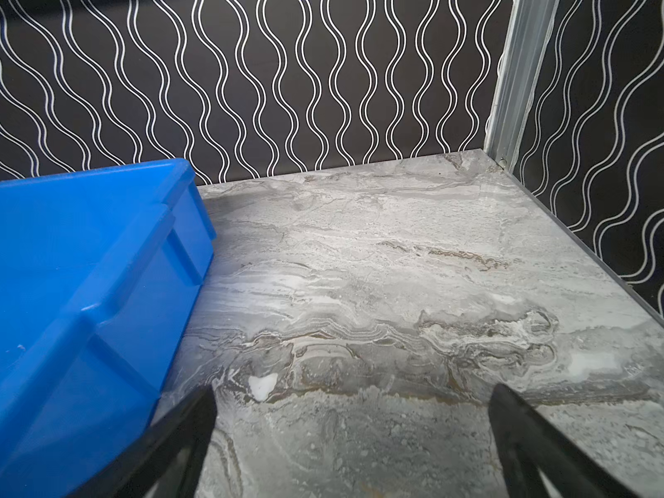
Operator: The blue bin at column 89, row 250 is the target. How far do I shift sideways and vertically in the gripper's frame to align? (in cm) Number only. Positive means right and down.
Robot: [-27.1, 5.2]
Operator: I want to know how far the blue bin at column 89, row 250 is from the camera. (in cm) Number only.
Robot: 29.3
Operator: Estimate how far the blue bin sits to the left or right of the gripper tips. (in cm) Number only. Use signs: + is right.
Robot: -27.1
